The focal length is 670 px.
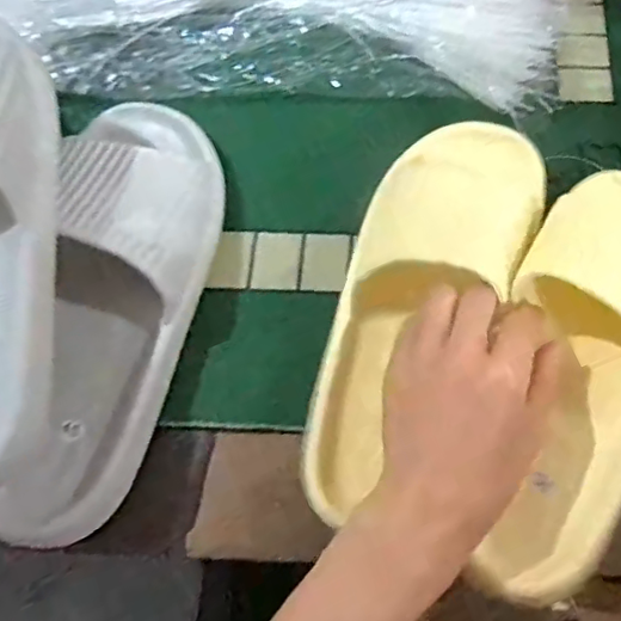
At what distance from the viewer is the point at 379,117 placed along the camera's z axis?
0.467 meters

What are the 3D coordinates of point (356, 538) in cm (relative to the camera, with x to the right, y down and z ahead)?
(2.3, 10.2, 31.5)

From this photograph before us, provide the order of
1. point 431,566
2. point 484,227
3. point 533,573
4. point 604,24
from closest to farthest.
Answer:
point 431,566 < point 533,573 < point 484,227 < point 604,24

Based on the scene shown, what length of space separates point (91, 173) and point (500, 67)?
26.4cm

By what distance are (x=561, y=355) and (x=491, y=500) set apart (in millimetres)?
98

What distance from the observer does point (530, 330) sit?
0.338 m

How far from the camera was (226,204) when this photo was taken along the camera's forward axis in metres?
0.448

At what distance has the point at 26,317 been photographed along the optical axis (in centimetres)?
35.7

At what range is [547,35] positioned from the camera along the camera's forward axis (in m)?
0.414

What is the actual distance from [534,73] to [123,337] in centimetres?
31.1

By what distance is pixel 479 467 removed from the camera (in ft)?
0.971

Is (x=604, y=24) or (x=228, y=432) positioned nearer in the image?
(x=228, y=432)

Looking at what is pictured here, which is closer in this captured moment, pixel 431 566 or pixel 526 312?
pixel 431 566

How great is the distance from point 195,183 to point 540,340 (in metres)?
0.236

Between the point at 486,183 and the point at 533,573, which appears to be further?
the point at 486,183

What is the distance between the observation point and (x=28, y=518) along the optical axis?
38.3 centimetres

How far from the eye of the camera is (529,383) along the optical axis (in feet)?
1.028

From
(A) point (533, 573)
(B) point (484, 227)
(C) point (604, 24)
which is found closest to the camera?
(A) point (533, 573)

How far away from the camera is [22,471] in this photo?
385 mm

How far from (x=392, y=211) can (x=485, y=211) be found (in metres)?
0.058

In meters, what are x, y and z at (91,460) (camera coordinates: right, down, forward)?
(-0.115, 0.079, 0.398)

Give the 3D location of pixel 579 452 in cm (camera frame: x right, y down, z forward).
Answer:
(14.3, 7.5, 34.2)

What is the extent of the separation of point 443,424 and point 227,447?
0.149 meters
